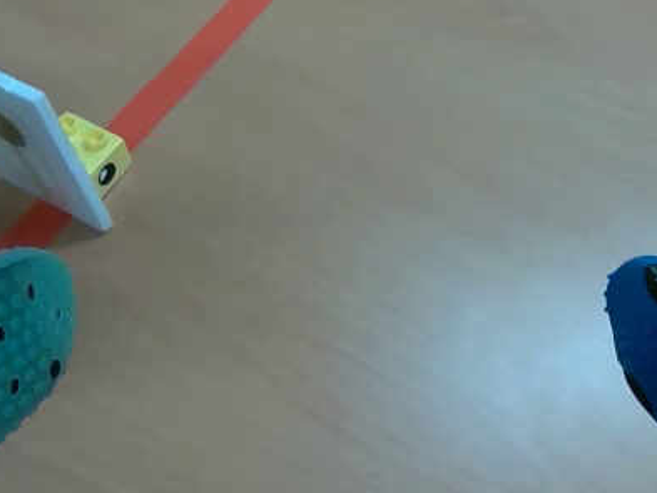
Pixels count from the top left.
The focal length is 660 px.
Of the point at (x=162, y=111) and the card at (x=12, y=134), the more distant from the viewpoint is the point at (x=162, y=111).
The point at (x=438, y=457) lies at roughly 269 mm from the camera.
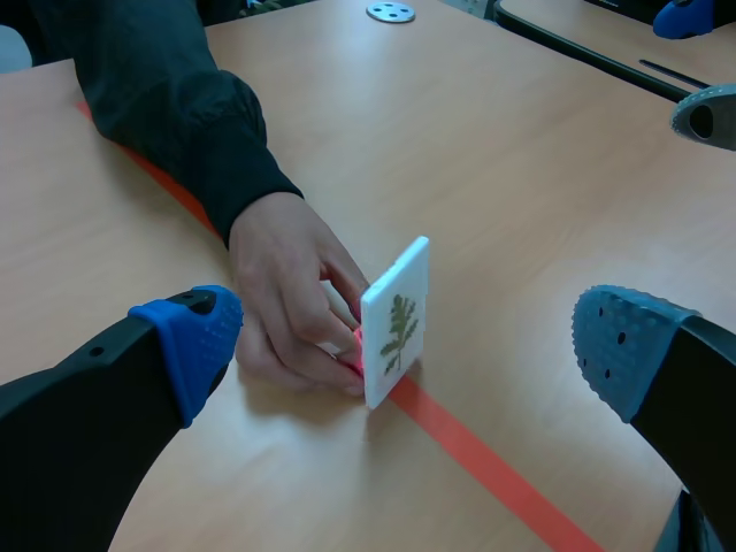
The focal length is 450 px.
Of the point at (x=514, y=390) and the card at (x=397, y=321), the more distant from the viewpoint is the point at (x=514, y=390).
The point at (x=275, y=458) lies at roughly 245 mm from the camera.
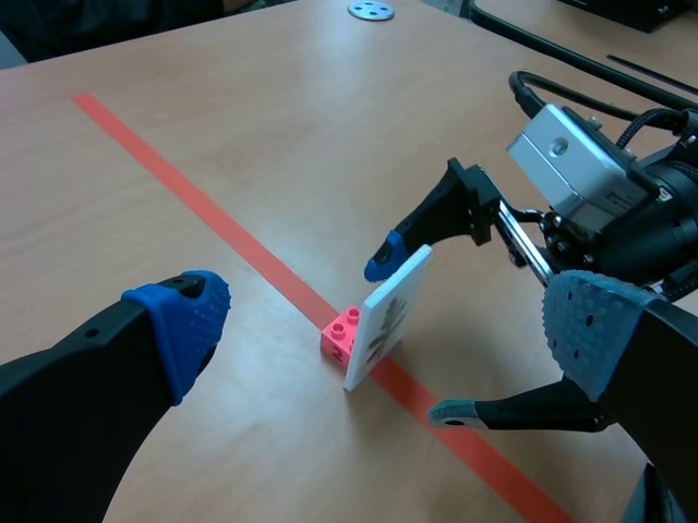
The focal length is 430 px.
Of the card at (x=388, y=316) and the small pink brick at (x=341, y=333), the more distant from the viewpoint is the small pink brick.
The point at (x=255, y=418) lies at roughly 250 mm from the camera.
